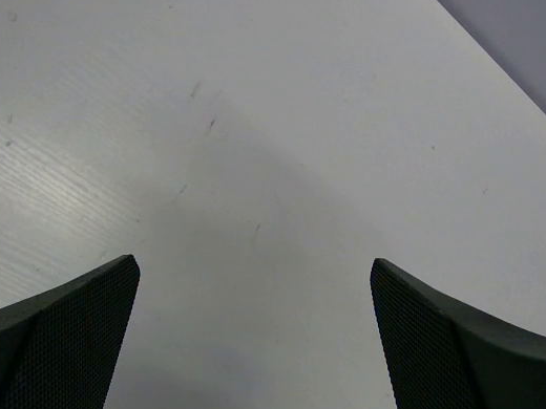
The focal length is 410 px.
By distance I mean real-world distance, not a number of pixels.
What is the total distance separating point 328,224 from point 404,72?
0.569ft

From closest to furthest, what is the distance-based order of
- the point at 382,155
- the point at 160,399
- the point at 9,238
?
the point at 9,238
the point at 160,399
the point at 382,155

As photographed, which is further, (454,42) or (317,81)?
(454,42)

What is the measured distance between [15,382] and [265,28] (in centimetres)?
31.7

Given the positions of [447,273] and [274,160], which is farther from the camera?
[447,273]

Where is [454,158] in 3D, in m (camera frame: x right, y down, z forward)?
(0.181, -0.046, 0.413)

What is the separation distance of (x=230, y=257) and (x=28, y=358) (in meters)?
0.220

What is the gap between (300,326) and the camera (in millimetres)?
320

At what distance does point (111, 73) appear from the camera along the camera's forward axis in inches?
11.05

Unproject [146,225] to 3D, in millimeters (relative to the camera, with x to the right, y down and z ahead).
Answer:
(-86, 15, 277)

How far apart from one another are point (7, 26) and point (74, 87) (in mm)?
52

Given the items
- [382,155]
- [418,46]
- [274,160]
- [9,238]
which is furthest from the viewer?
[418,46]

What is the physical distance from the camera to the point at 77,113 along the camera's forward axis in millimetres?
267

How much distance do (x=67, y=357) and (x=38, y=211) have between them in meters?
0.183

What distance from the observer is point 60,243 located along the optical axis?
254mm

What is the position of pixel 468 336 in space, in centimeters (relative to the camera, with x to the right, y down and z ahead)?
(3.8, 2.6, 7.9)

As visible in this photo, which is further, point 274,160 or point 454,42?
point 454,42

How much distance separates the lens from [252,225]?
312 mm

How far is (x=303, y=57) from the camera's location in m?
0.350

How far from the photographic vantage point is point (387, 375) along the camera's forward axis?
0.350 metres

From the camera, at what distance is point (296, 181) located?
1.094 ft

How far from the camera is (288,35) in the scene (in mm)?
346

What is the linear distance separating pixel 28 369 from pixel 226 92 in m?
0.263
